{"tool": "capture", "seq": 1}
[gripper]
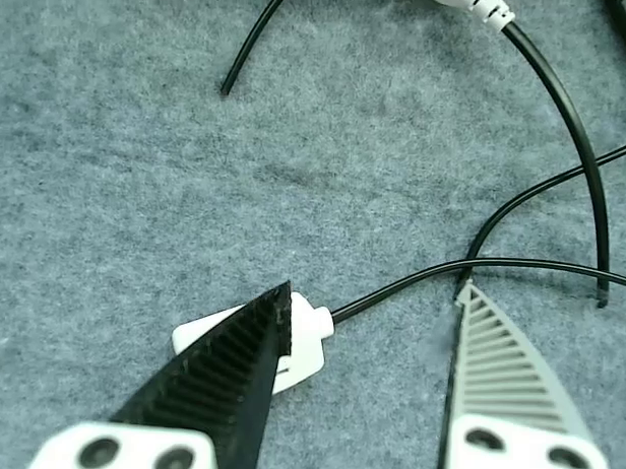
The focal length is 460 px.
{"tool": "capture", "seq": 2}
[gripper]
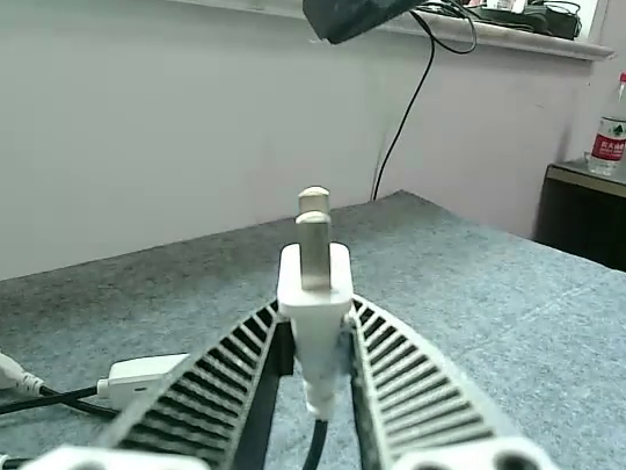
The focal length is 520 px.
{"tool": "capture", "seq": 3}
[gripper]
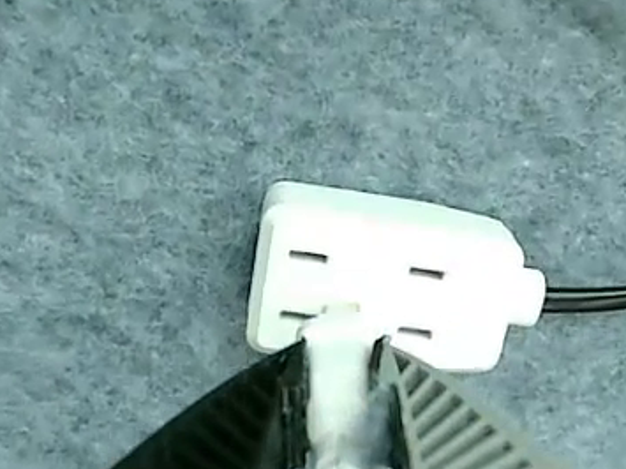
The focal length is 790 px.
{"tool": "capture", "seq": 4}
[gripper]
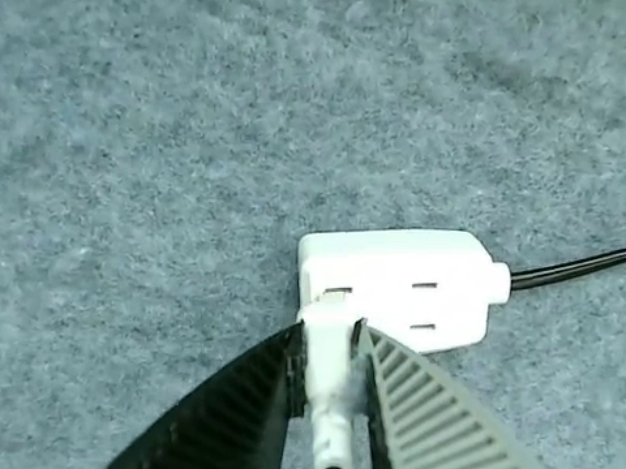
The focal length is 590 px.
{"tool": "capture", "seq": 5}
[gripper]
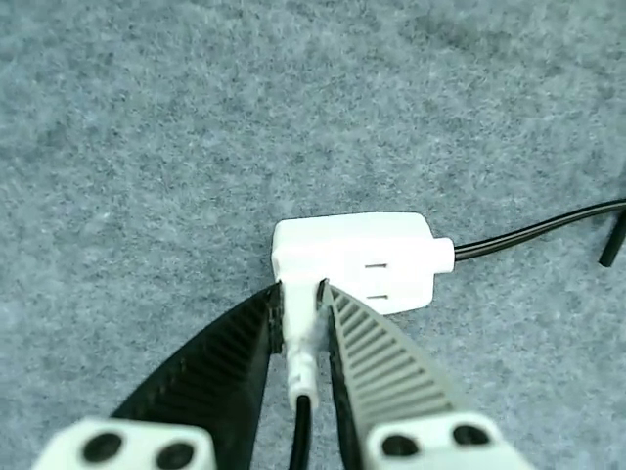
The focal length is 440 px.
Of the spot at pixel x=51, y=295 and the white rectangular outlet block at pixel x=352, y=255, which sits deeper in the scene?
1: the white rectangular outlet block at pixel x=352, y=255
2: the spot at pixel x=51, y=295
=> 2: the spot at pixel x=51, y=295
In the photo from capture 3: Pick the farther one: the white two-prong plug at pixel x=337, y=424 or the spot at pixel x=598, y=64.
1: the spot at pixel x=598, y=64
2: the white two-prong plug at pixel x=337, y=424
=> 1: the spot at pixel x=598, y=64
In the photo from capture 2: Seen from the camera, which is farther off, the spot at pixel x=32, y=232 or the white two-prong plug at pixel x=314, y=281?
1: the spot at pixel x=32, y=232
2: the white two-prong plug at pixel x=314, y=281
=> 1: the spot at pixel x=32, y=232
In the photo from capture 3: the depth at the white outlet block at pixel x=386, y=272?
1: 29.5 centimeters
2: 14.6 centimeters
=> 2: 14.6 centimeters
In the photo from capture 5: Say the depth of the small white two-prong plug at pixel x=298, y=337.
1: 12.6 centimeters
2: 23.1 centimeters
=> 1: 12.6 centimeters
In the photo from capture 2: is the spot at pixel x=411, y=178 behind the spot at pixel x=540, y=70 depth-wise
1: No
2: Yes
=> 1: No
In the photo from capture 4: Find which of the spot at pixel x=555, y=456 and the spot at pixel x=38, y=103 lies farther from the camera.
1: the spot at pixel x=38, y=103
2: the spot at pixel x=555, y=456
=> 2: the spot at pixel x=555, y=456
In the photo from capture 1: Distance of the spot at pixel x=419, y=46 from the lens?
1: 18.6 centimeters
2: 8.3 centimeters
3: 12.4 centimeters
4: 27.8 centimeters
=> 1: 18.6 centimeters
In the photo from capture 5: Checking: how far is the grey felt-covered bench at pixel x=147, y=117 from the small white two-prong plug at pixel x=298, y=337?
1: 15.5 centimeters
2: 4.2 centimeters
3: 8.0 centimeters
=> 3: 8.0 centimeters
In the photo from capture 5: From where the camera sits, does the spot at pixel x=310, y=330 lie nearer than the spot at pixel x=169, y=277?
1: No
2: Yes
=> 2: Yes
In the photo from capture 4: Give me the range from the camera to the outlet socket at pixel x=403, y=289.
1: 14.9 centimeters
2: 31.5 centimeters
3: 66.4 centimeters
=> 1: 14.9 centimeters
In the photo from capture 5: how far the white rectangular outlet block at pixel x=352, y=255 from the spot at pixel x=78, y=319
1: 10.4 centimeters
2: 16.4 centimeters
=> 1: 10.4 centimeters
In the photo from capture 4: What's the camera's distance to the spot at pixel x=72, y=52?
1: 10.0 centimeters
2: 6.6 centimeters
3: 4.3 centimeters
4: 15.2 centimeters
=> 4: 15.2 centimeters
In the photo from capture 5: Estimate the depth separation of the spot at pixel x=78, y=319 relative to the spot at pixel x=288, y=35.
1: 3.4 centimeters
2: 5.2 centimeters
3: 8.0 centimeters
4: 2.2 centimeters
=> 1: 3.4 centimeters
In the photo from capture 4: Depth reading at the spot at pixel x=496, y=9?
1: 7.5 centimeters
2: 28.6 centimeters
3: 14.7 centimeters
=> 3: 14.7 centimeters
